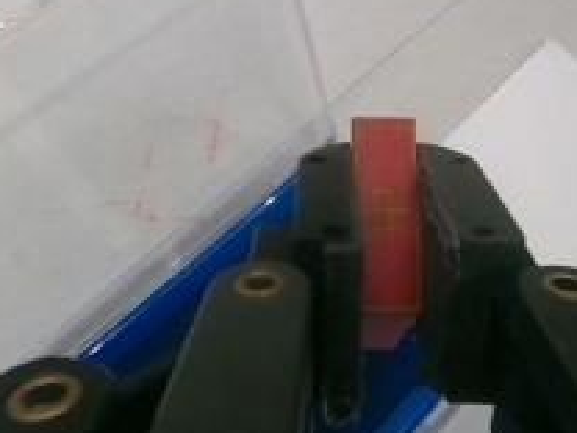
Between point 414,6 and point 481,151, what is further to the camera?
point 414,6

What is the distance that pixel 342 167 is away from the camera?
110mm

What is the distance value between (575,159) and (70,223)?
0.610 ft

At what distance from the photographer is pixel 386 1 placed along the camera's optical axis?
0.262 meters

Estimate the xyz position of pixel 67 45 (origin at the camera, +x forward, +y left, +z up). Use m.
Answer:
(0.246, 0.085, 0.066)

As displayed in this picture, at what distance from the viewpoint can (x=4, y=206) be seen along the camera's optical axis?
21.4cm

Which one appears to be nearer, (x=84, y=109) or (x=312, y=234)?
(x=312, y=234)

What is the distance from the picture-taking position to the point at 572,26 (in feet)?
0.843

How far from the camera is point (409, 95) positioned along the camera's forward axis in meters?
0.238

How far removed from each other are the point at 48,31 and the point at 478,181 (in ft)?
0.671

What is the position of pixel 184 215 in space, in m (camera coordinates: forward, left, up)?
(0.212, 0.035, 0.000)

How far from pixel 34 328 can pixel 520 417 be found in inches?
6.28

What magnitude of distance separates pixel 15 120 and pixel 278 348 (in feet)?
0.644

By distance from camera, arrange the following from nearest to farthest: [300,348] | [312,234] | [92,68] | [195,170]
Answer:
[300,348] → [312,234] → [195,170] → [92,68]

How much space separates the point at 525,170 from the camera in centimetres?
22.2

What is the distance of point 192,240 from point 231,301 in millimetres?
133

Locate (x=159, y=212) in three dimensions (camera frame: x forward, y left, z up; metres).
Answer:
(0.213, 0.044, 0.001)

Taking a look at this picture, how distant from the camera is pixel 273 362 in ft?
0.215

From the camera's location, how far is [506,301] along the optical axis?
0.269ft

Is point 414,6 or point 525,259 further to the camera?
point 414,6

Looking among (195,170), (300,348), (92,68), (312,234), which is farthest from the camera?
(92,68)

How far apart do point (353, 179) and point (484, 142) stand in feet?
0.456

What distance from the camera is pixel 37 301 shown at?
19.8 centimetres
